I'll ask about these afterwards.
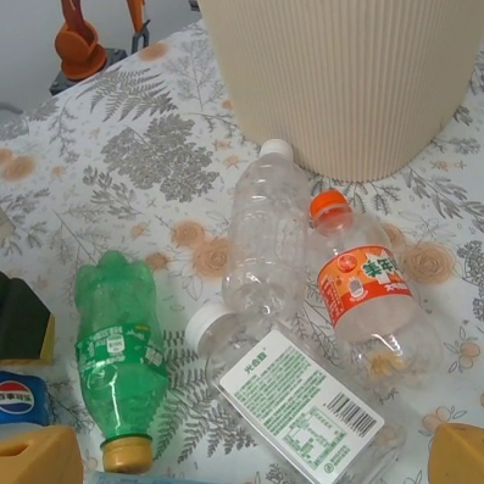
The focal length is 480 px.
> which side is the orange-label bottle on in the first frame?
Right
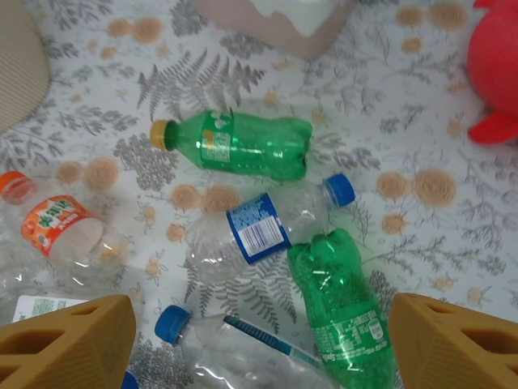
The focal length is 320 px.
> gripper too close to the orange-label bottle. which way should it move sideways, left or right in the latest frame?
Right
